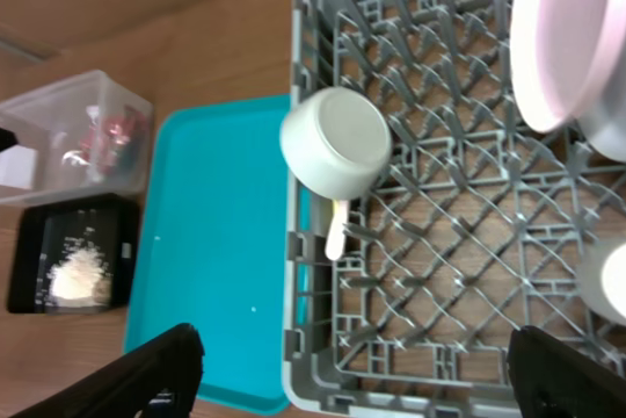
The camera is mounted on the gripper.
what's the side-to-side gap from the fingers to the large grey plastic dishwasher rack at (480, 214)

right by 13.1 cm

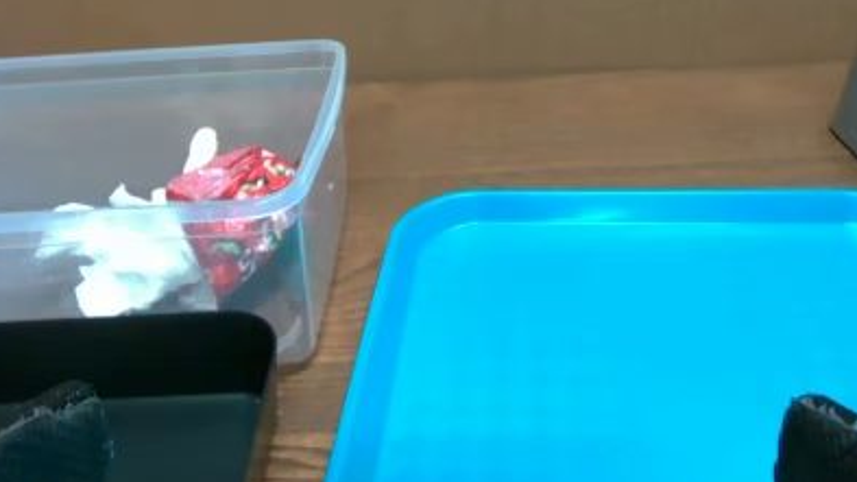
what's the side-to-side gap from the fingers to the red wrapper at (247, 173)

left by 10.3 cm

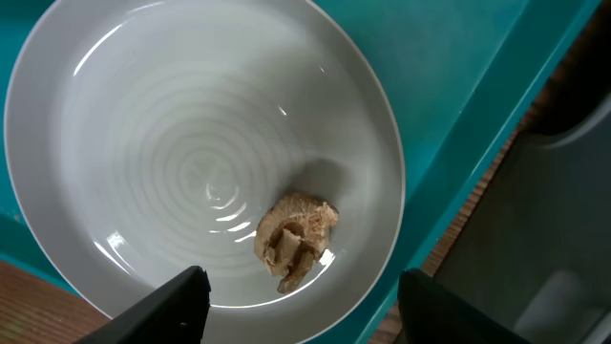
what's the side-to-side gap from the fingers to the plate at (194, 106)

left by 5.2 cm

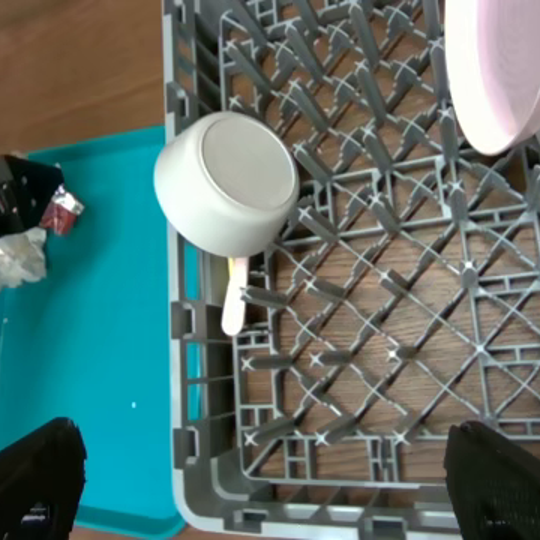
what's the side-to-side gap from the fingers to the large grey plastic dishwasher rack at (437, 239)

right by 13.5 cm

